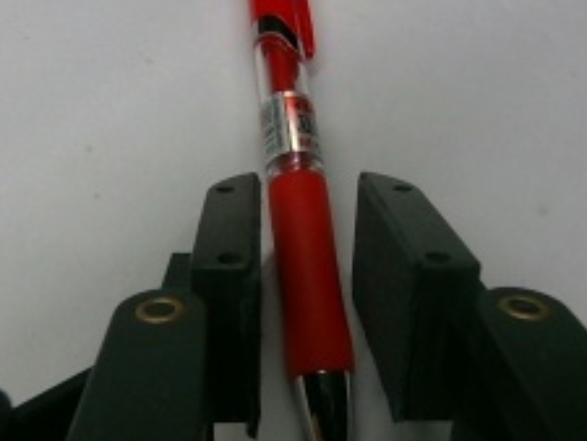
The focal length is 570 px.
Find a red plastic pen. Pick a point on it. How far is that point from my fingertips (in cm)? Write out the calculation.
Where the fingertips would meet: at (318, 258), depth ≈ 11.2 cm
Red plastic pen: at (301, 181), depth ≈ 10.7 cm
Ahead = object depth − fingertip depth = 10.7 − 11.2 = -0.5 cm
Right of the fingertips ≈ -0.4 cm
Down from the fingertips ≈ -1.5 cm
Total distance = √(ahead² + right² + down²) = √((-0.5)² + (-0.4)² + (-1.5)²) = 1.6 cm
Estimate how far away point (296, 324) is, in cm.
9.7
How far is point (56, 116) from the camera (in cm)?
12.5
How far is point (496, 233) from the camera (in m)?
0.11
